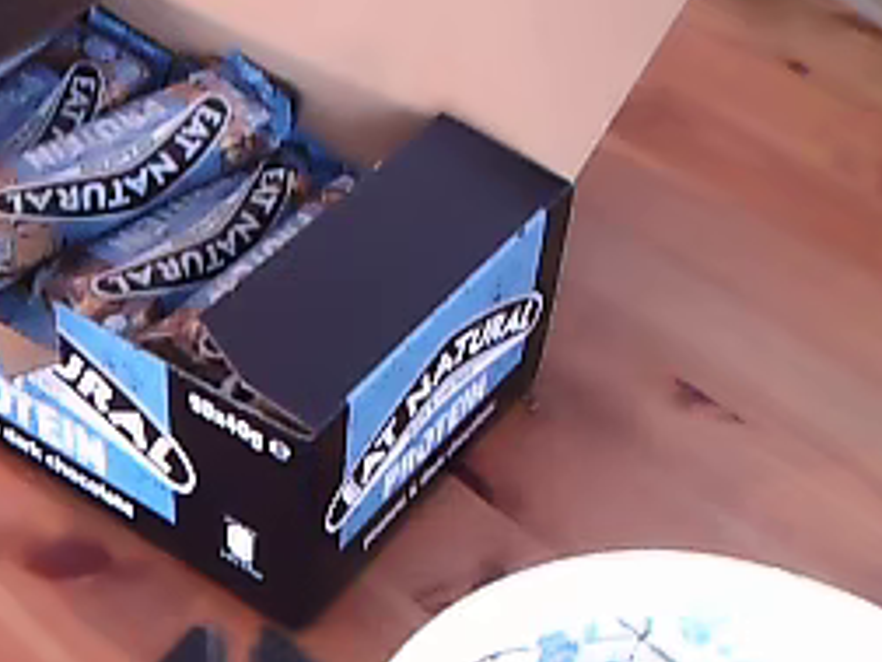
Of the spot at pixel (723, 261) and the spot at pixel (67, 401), the spot at pixel (67, 401) is higher.
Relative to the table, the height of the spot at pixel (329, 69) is 0.091 metres.
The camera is 0.400 metres above the table.
